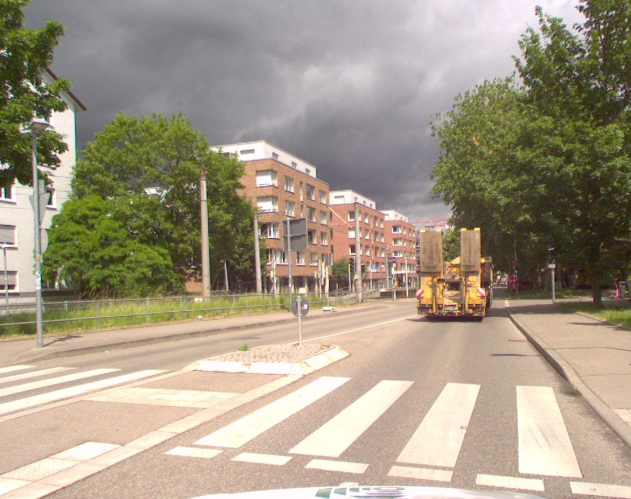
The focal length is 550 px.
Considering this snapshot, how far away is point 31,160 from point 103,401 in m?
12.3

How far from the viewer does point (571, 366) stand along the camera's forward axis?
850 centimetres

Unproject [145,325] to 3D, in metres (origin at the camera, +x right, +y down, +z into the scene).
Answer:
(-5.70, 2.57, 18.97)

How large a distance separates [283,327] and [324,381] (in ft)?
36.5

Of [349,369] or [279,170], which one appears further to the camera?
[279,170]

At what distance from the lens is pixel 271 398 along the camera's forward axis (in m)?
7.37

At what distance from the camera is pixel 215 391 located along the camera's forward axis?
25.7 feet

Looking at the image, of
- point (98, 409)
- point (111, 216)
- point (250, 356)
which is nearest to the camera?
point (98, 409)

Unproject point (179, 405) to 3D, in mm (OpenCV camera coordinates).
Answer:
(-1709, 1969, 7025)

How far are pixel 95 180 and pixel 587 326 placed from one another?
31326 mm

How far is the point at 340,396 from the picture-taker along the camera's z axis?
24.3 ft

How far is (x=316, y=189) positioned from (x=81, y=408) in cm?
6545

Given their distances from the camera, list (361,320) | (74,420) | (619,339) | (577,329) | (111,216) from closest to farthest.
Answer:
(74,420)
(619,339)
(577,329)
(361,320)
(111,216)

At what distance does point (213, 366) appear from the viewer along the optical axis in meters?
9.74

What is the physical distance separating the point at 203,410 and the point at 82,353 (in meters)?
7.03

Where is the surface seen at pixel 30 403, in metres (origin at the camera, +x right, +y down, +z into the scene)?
(-3.87, 2.09, 7.70)

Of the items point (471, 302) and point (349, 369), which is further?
point (471, 302)

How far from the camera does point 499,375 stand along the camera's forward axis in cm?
866

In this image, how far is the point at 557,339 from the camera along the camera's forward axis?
1213 centimetres

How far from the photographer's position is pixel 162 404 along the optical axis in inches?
282

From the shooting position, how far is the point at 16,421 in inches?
257

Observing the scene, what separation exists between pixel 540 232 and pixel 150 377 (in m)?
18.2

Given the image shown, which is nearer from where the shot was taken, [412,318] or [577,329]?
[577,329]
